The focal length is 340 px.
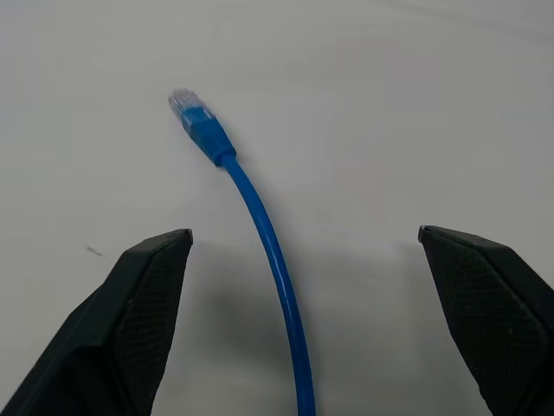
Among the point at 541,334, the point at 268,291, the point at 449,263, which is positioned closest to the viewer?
the point at 541,334

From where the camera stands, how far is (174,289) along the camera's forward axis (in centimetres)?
8.6

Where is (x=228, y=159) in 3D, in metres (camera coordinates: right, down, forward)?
(-0.017, -0.018, 0.129)

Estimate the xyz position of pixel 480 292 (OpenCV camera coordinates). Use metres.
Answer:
(0.046, 0.019, 0.074)

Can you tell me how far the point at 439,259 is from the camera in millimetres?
91

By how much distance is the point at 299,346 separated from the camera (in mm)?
93

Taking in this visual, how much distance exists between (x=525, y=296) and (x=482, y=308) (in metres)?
0.013

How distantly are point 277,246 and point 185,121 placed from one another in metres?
0.069

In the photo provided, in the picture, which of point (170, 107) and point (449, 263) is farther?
point (170, 107)

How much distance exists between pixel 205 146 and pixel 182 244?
53mm

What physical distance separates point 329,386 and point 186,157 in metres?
0.100

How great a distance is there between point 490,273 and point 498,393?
2.3 centimetres

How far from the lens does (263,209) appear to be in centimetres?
11.2

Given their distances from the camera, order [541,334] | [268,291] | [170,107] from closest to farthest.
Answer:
[541,334], [268,291], [170,107]

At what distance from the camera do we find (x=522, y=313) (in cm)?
6.1

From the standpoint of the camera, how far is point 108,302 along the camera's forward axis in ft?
0.203

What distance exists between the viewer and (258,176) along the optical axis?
0.137m

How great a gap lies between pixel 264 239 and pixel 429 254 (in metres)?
0.049

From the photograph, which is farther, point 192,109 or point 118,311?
point 192,109

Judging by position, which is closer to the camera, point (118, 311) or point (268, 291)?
point (118, 311)

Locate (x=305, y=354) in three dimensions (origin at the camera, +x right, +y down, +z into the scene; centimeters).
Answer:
(0.9, 4.0, 9.3)

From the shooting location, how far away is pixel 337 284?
0.111m

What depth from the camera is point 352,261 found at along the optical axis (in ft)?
0.379
